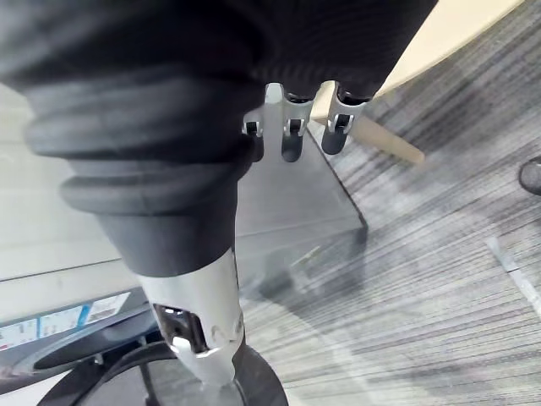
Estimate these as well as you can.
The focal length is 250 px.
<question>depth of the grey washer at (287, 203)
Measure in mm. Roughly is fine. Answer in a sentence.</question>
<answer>The depth is 498 millimetres.</answer>
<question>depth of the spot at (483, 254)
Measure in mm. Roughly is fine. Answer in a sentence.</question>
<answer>The depth is 468 millimetres.</answer>
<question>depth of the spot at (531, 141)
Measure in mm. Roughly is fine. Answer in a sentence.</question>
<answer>The depth is 409 millimetres.</answer>
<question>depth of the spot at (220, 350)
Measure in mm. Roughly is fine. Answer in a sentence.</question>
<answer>The depth is 81 millimetres.</answer>
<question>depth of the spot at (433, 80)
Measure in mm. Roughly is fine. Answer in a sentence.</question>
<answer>The depth is 489 millimetres.</answer>
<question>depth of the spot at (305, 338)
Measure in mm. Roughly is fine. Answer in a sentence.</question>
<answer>The depth is 758 millimetres.</answer>
